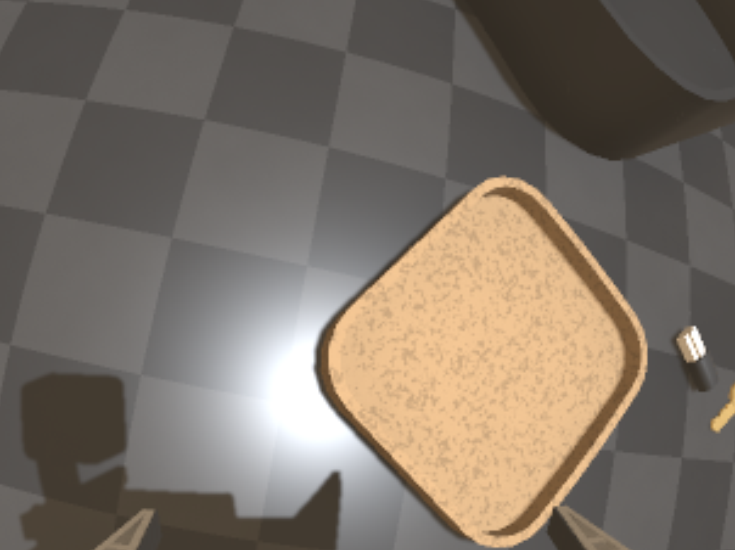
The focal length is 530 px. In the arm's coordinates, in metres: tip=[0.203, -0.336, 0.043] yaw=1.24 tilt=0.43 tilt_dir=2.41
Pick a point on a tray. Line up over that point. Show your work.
Tray: at (490, 363)
Going straight down, the gripper lands at: (288, 468)
Offset right in the picture: about 0.083 m
Offset up in the picture: about 0.041 m
Picture right, in the arm's axes = (cos(yaw), sin(yaw)) = (cos(1.24), sin(1.24)) = (0.325, 0.946)
Picture up, in the arm's axes = (-sin(yaw), cos(yaw)) = (-0.946, 0.325)
Move = offset right * picture right + offset up * picture up = 0.083 * (0.325, 0.946) + 0.041 * (-0.946, 0.325) = (-0.012, 0.092) m
Target = tip + move = (0.203, -0.336) + (-0.012, 0.092) = (0.191, -0.244) m
Length of the move = sqrt((-0.012)^2 + 0.092^2) = 0.093 m
Lined up to begin with (within 0.02 m)? 0.093 >= 0.02, so no
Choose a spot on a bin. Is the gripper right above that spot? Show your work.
Bin: at (568, 18)
Going straight down, the gripper lands at: (288, 468)
Offset right in the picture: about 0.114 m
Offset up in the picture: about 0.189 m
Picture right, in the arm's axes = (cos(yaw), sin(yaw)) = (cos(1.24), sin(1.24)) = (0.325, 0.946)
Picture up, in the arm's axes = (-sin(yaw), cos(yaw)) = (-0.946, 0.325)
Move = offset right * picture right + offset up * picture up = 0.114 * (0.325, 0.946) + 0.189 * (-0.946, 0.325) = (-0.142, 0.169) m
Target = tip + move = (0.203, -0.336) + (-0.142, 0.169) = (0.061, -0.167) m
Length of the move = sqrt((-0.142)^2 + 0.169^2) = 0.221 m
Lined up (within 0.02 m)? 0.221 >= 0.02, so no
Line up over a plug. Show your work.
Plug: at (697, 358)
Going straight down, the gripper lands at: (288, 468)
Offset right in the picture: about 0.213 m
Offset up in the picture: about 0.042 m
Picture right, in the arm's axes = (cos(yaw), sin(yaw)) = (cos(1.24), sin(1.24)) = (0.325, 0.946)
Picture up, in the arm's axes = (-sin(yaw), cos(yaw)) = (-0.946, 0.325)
Move = offset right * picture right + offset up * picture up = 0.213 * (0.325, 0.946) + 0.042 * (-0.946, 0.325) = (0.029, 0.215) m
Target = tip + move = (0.203, -0.336) + (0.029, 0.215) = (0.232, -0.121) m
Length of the move = sqrt(0.029^2 + 0.215^2) = 0.217 m
Lined up to begin with (within 0.02 m)? 0.217 >= 0.02, so no
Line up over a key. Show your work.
Key: at (733, 405)
Going straight down, the gripper lands at: (288, 468)
Offset right in the picture: about 0.259 m
Offset up in the picture: about 0.016 m
Picture right, in the arm's axes = (cos(yaw), sin(yaw)) = (cos(1.24), sin(1.24)) = (0.325, 0.946)
Picture up, in the arm's axes = (-sin(yaw), cos(yaw)) = (-0.946, 0.325)
Move = offset right * picture right + offset up * picture up = 0.259 * (0.325, 0.946) + 0.016 * (-0.946, 0.325) = (0.069, 0.250) m
Target = tip + move = (0.203, -0.336) + (0.069, 0.250) = (0.272, -0.086) m
Length of the move = sqrt(0.069^2 + 0.250^2) = 0.259 m
Lined up to begin with (within 0.02 m)? 0.259 >= 0.02, so no
